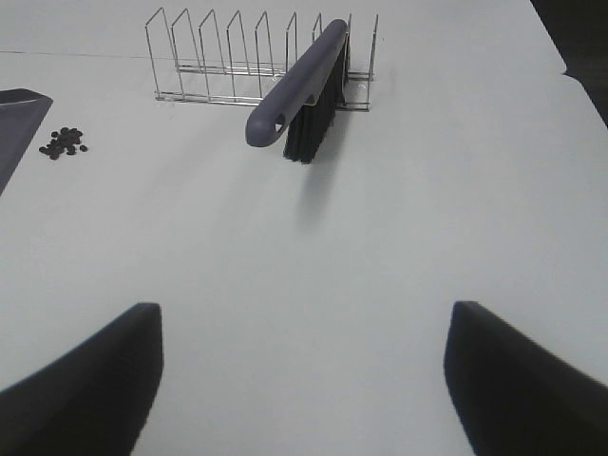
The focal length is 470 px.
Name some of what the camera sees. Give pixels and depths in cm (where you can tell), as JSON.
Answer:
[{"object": "wire rack", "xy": [257, 57]}, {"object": "beans", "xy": [63, 142], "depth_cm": 59.3}]

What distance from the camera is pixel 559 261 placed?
0.459m

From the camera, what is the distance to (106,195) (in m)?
0.529

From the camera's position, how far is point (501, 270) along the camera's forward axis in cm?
45.3

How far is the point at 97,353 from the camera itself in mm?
90

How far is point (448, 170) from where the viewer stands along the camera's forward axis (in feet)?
1.818

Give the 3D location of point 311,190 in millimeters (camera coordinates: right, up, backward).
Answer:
(8, 24, -532)

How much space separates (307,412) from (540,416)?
0.305 m

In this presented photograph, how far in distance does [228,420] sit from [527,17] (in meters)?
0.813

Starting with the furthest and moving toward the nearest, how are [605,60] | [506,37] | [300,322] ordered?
[605,60] > [506,37] > [300,322]

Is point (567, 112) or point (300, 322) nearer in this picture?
point (300, 322)

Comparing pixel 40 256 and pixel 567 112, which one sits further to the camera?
pixel 567 112

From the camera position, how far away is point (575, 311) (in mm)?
422

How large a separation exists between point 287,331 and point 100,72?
0.521m

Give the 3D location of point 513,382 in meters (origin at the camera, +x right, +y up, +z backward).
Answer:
(0.039, -0.032, -0.090)

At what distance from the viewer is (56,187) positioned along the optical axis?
0.537 meters

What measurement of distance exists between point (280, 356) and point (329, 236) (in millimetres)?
139

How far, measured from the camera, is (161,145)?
0.591 meters
